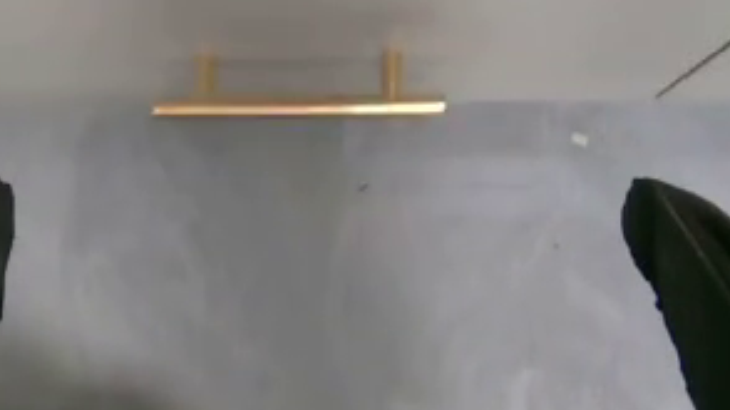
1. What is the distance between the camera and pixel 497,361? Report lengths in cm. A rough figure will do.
~60 cm
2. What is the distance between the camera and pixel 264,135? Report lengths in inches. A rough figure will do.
~23 in
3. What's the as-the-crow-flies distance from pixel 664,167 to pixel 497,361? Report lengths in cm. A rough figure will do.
~18 cm
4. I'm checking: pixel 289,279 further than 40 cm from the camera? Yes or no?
yes
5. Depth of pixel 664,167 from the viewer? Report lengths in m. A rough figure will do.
~0.59 m
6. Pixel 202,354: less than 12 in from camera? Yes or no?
no
